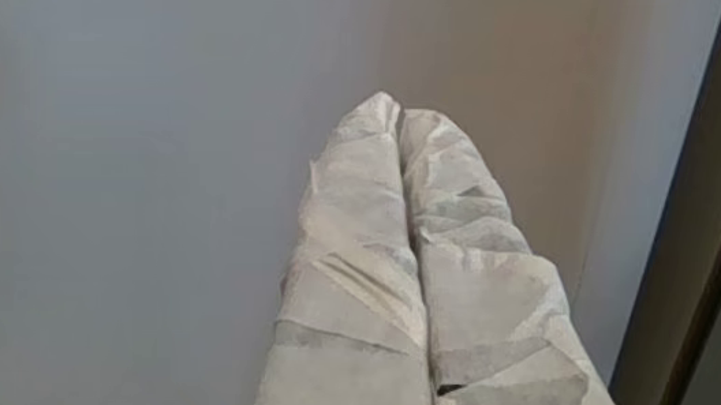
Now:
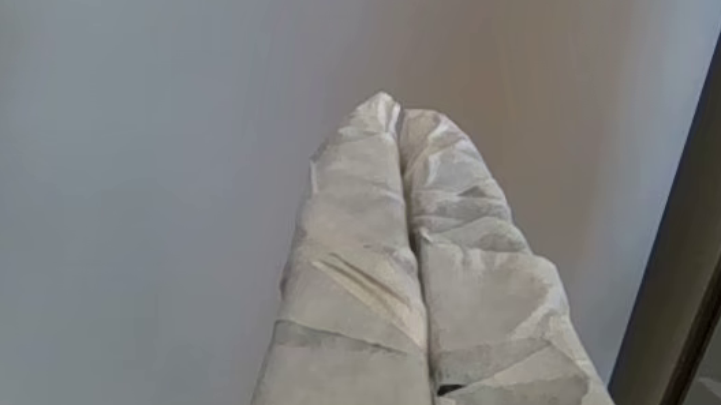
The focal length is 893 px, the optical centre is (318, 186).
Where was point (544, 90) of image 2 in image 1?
out of view
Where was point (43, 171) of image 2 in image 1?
out of view
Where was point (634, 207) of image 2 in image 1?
out of view
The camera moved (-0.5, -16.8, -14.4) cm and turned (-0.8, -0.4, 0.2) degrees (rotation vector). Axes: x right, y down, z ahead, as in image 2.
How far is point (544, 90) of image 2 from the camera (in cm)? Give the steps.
Match in image 1: out of view, so can't triangulate
Depth ≈ 38.6 cm
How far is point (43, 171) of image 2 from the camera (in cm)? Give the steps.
Match in image 1: out of view, so can't triangulate
Depth ≈ 25.7 cm
